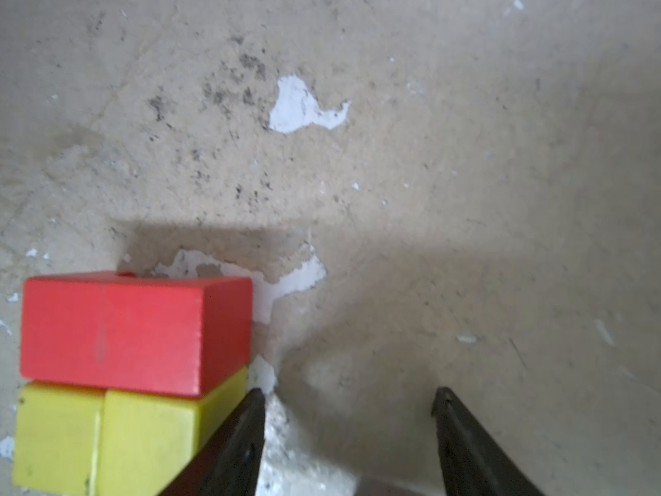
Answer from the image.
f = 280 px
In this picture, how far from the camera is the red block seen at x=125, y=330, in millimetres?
roughly 86 mm
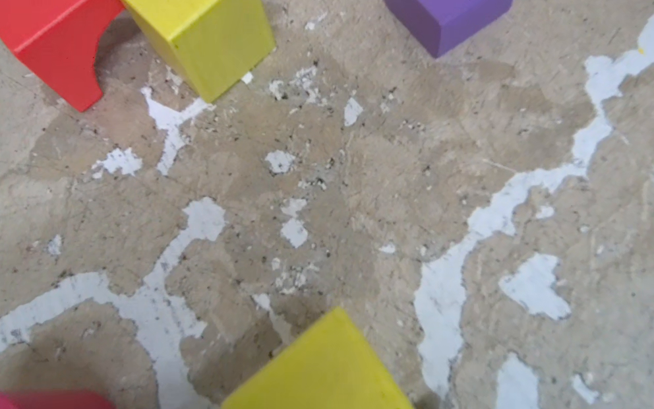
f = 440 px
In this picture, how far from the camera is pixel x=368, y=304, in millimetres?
roughly 117 mm
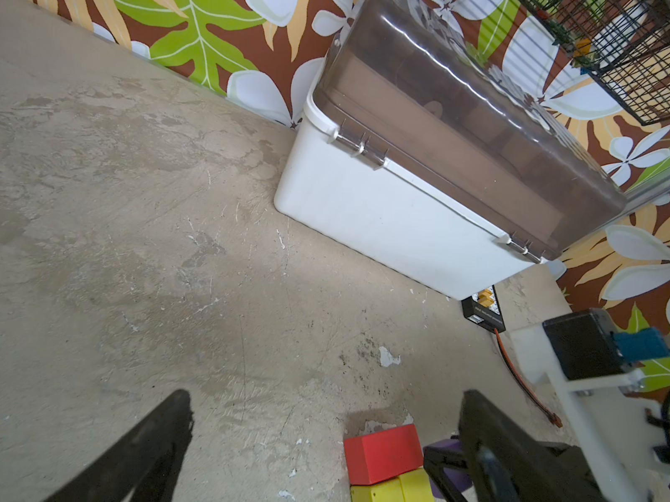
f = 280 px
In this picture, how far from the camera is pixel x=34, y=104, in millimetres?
roughly 259 mm
